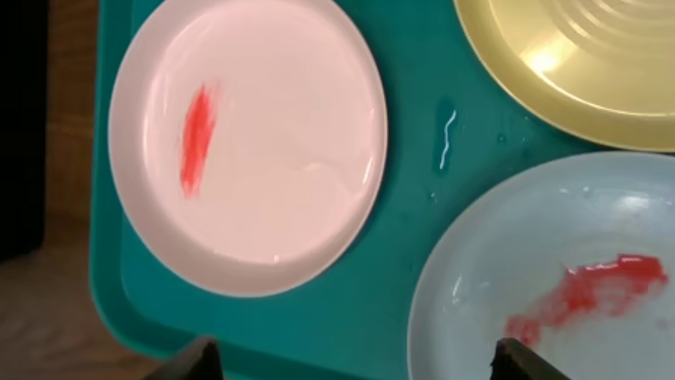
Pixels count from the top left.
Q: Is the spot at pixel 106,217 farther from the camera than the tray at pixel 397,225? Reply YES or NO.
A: YES
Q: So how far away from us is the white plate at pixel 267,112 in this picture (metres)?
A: 0.296 metres
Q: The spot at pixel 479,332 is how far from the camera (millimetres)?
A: 241 millimetres
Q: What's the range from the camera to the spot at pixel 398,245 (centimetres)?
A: 27.1 centimetres
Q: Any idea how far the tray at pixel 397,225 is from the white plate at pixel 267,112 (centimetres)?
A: 10.3 centimetres
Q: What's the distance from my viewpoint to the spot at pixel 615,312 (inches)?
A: 8.7 inches
